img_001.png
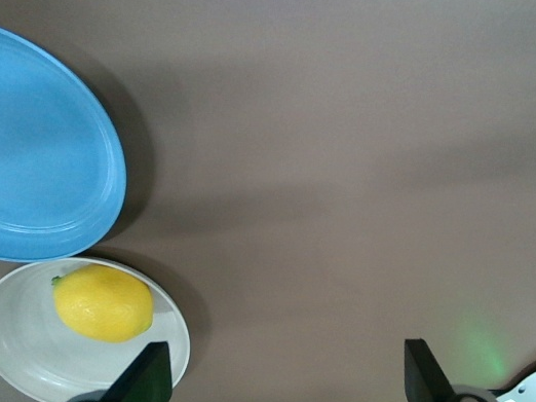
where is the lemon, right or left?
left

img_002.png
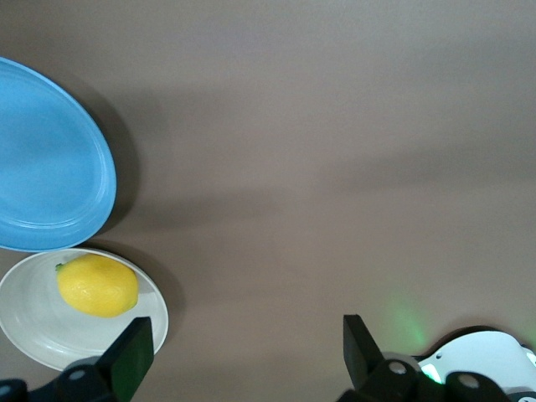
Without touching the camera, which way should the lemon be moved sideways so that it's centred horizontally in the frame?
right

